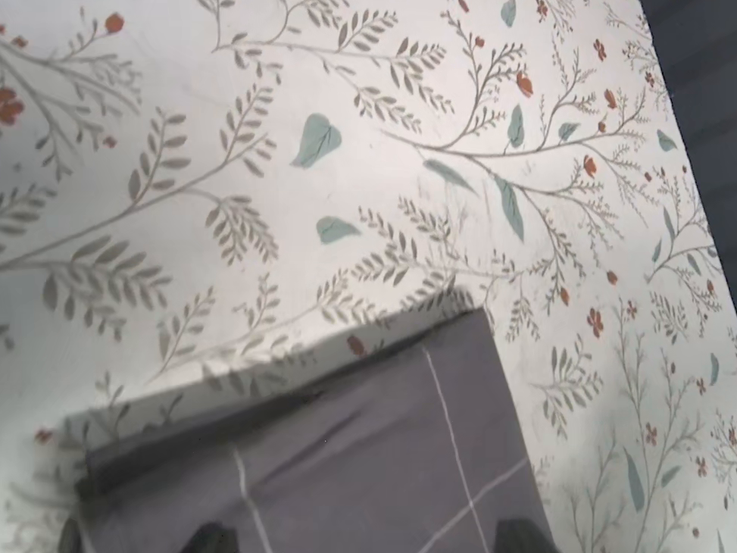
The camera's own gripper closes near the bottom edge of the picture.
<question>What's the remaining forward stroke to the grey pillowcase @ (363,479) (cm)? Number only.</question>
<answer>7.4</answer>
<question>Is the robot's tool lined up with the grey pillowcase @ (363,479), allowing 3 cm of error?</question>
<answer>no</answer>
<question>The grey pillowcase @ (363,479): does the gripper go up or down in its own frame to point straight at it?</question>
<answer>down</answer>
